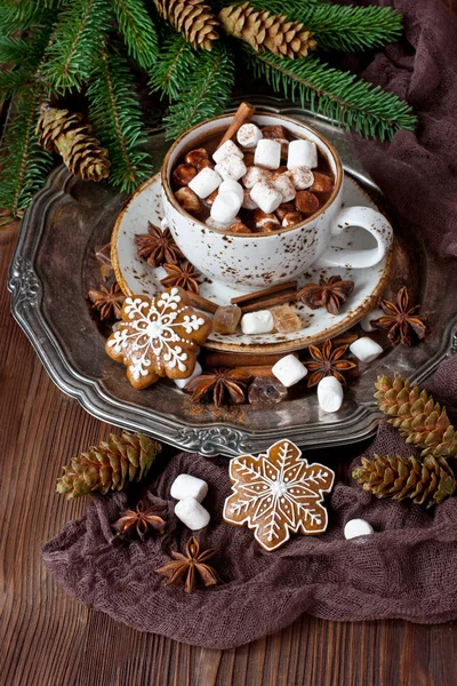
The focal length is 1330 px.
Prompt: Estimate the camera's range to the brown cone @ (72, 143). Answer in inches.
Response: 32.4 in.

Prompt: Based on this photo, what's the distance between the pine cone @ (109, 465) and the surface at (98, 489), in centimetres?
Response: 1.5 cm.

